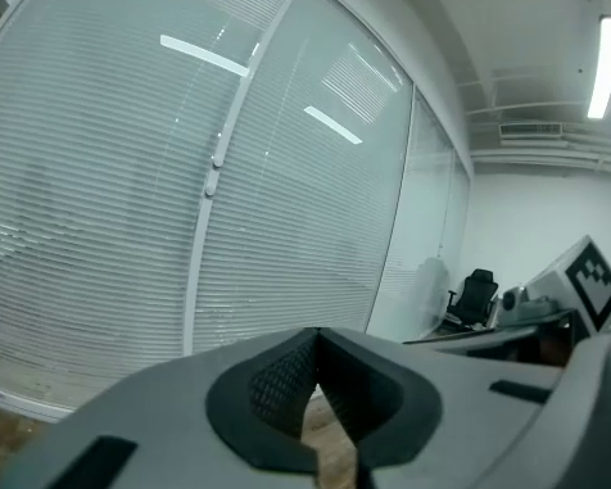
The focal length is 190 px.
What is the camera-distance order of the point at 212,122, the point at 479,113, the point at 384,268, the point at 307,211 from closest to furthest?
the point at 212,122 < the point at 307,211 < the point at 384,268 < the point at 479,113

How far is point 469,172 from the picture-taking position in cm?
232.7

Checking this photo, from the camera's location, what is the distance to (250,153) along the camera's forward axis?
0.66 m

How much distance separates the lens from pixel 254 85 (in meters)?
0.60

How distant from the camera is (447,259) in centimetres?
217.0

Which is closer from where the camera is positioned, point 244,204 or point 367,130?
point 244,204

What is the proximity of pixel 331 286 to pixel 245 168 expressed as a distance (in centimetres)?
71.9

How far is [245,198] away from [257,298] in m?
0.41

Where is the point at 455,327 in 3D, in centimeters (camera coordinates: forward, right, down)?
(243.4, 229.0, 134.2)

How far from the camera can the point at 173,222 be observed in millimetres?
572

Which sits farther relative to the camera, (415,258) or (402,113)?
(415,258)

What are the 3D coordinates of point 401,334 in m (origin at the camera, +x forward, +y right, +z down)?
(1.720, 0.935, 0.907)

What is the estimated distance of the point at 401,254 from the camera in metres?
1.39

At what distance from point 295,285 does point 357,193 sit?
58.2 cm

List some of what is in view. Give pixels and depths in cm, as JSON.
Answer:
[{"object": "office chair", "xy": [475, 289], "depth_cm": 229.7}]

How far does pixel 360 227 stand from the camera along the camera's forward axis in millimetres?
1065

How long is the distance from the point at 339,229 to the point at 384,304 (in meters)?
0.80

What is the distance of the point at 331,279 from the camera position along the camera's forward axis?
101.5cm
